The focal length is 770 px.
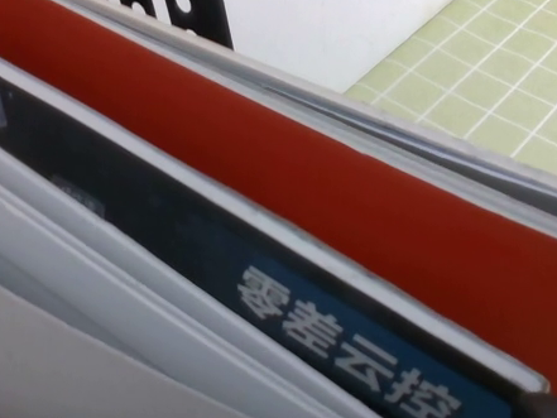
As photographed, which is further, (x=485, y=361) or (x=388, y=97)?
(x=388, y=97)

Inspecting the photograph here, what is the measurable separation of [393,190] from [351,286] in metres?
0.021

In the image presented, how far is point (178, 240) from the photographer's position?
151 millimetres

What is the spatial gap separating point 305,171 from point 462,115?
589 mm

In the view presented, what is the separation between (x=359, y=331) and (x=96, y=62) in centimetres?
8.1

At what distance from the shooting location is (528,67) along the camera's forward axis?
0.784 m

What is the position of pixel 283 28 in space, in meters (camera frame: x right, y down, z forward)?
(0.003, -0.125, 0.542)

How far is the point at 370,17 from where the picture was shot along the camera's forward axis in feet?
2.166

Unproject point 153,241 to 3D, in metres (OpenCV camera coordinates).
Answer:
(-0.025, 0.007, 0.155)

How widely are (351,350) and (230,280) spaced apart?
27mm

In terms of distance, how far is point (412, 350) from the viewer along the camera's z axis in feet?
0.434

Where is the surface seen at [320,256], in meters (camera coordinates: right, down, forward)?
(0.007, 0.009, 0.136)

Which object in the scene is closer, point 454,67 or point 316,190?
point 316,190

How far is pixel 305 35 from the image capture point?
0.575m

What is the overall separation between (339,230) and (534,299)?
0.127ft

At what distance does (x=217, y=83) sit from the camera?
15.3cm

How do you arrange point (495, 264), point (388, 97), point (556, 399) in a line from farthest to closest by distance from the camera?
point (388, 97) → point (495, 264) → point (556, 399)

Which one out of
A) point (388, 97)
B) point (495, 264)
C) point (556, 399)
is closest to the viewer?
point (556, 399)

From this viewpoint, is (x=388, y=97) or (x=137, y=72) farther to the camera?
(x=388, y=97)

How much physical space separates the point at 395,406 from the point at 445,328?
2.0 cm

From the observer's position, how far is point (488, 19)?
842 mm

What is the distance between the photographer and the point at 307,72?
2.004ft

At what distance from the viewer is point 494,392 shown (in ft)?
0.416
